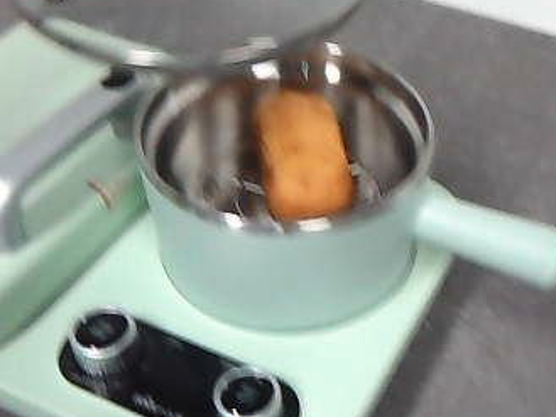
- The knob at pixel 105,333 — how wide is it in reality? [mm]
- ~32 mm.
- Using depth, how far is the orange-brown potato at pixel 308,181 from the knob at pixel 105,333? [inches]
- ~5.1 in.
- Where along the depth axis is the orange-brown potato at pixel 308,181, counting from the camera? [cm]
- ~39.2 cm.
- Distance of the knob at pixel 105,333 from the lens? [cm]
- ~38.6 cm.
